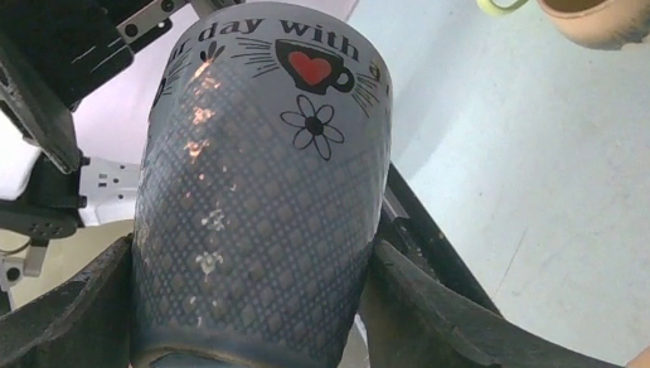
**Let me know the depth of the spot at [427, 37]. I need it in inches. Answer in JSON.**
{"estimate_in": 25.6}

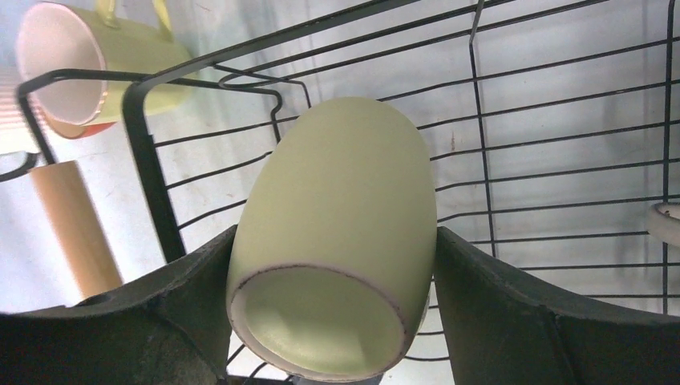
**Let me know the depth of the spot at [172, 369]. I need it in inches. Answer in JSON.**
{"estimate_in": 3.1}

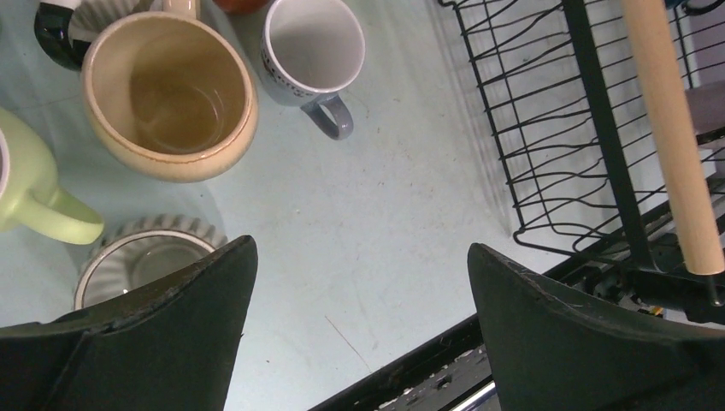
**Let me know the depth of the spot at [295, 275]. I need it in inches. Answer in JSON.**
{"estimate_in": 12.7}

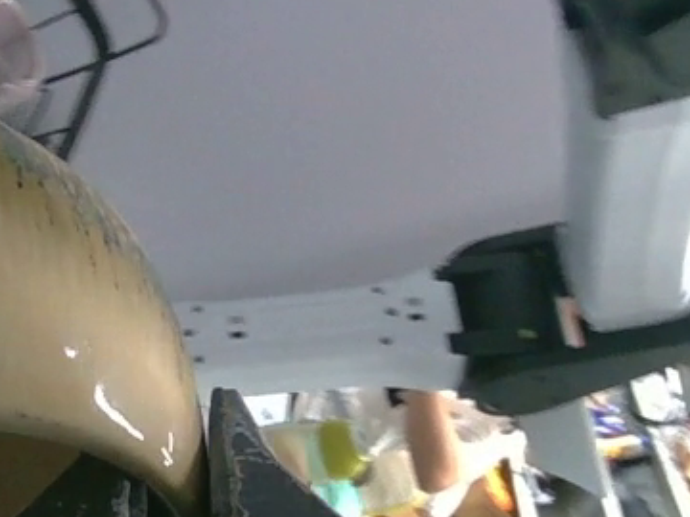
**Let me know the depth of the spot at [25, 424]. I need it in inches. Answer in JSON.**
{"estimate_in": 3.2}

